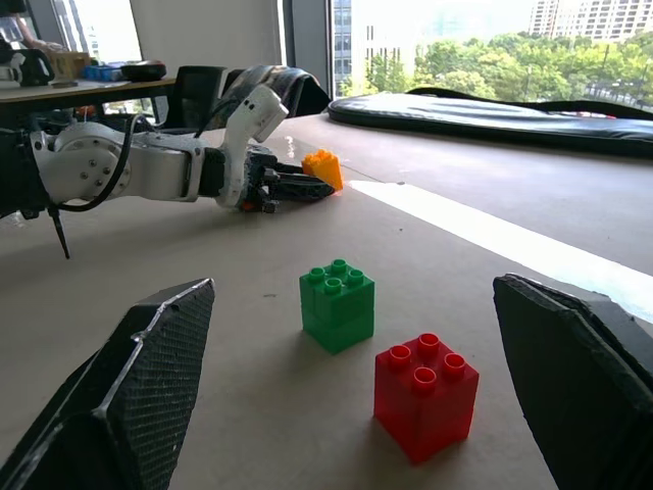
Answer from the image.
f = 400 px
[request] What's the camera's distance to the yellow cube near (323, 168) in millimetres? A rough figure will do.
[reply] about 430 mm
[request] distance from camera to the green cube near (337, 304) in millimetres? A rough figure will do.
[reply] about 220 mm
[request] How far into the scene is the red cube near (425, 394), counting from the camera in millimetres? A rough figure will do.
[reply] about 158 mm
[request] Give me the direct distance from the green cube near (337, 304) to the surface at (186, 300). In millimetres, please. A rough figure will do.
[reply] about 141 mm
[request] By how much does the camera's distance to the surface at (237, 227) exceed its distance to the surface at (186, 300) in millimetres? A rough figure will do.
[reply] about 297 mm
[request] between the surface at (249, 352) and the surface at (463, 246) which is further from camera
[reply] the surface at (463, 246)
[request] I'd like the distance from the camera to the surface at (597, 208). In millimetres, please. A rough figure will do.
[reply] about 374 mm
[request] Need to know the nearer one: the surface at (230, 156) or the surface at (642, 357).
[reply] the surface at (642, 357)
